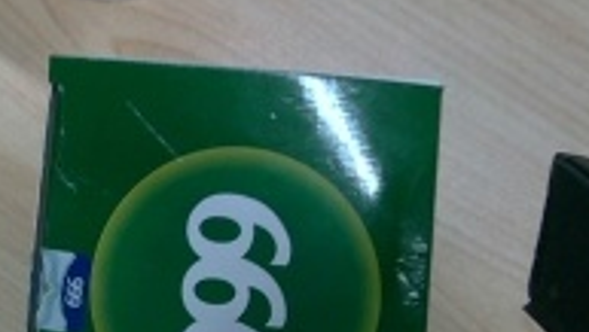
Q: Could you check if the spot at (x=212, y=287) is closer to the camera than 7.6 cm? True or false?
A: False
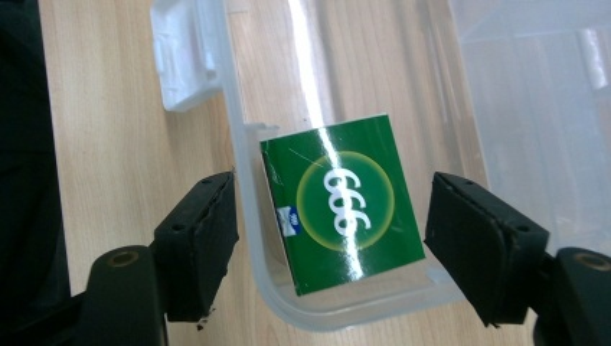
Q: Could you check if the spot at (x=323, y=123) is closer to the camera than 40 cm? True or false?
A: True
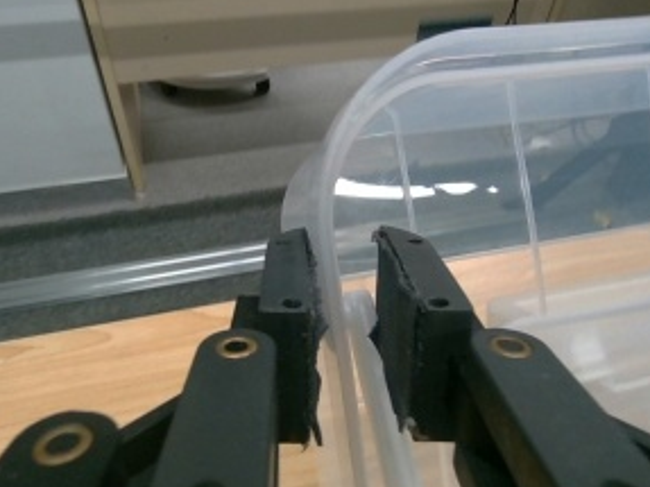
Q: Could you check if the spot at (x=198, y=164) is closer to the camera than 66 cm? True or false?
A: False
